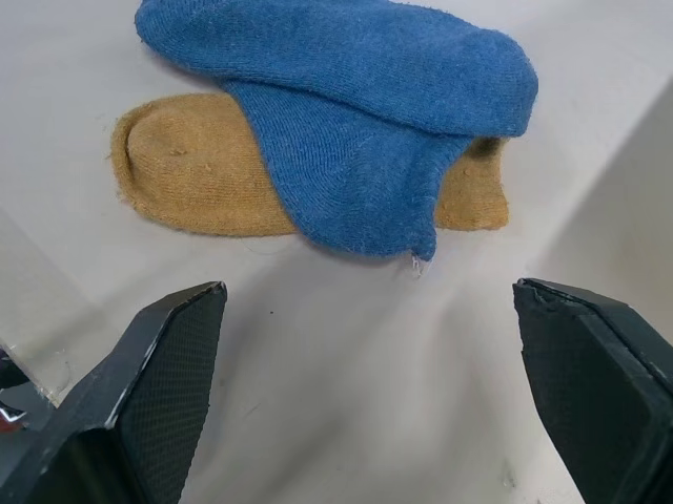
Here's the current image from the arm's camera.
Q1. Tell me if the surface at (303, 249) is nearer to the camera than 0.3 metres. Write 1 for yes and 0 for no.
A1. 1

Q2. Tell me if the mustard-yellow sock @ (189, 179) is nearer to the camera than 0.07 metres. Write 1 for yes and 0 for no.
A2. 0

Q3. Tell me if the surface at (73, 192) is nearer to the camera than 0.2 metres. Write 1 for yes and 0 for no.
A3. 1

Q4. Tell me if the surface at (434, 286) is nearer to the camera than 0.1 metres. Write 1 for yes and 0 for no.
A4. 0

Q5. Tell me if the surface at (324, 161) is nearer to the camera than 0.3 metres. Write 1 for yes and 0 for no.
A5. 1

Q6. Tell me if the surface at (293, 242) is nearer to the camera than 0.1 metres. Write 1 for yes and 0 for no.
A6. 0

